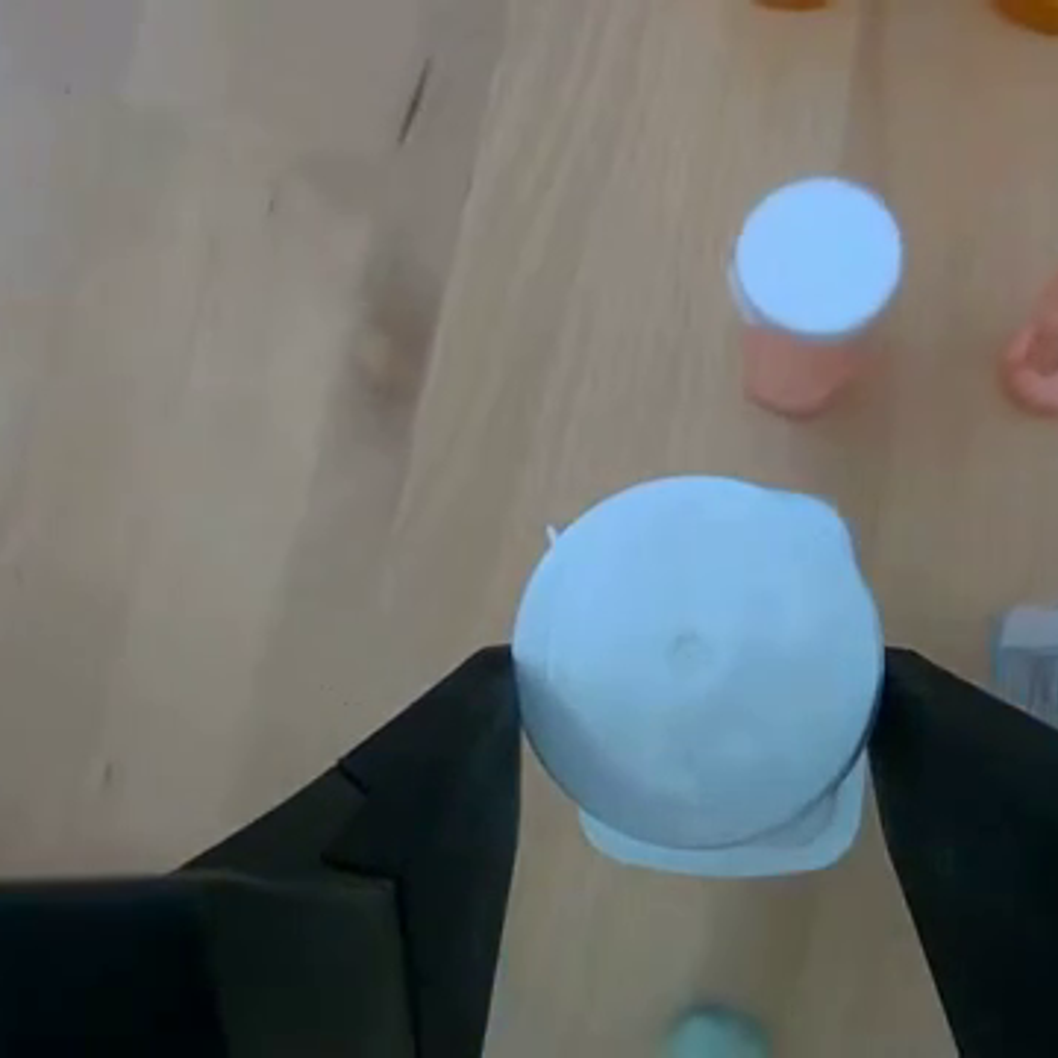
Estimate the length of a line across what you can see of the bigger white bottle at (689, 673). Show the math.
True size ≈ 3.9 cm
Opposite edges: (512, 648), (873, 699)
Apparent size = √((873 − 512)² + (699 − 648)²) = 365 px
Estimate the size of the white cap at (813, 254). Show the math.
True size ≈ 2.6 cm
Opposite edges: (742, 234), (897, 279)
Apparent size = √((897 − 742)² + (279 − 234)²) = 161 px
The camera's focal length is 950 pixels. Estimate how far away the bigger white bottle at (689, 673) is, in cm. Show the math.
Distance = focal length × true size / apparent size = 950 × 3.9 / 365 = 10.2 cm
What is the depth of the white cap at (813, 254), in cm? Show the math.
Distance = focal length × true size / apparent size = 950 × 2.6 / 161 = 15.3 cm
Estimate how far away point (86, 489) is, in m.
0.280
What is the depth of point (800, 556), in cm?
10.3
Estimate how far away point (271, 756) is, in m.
0.261
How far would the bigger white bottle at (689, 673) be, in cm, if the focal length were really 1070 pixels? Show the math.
Distance = focal length × true size / apparent size = 1070 × 3.9 / 365 = 11.4 cm
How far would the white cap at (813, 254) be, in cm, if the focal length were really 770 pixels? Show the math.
Distance = focal length × true size / apparent size = 770 × 2.6 / 161 = 12.4 cm
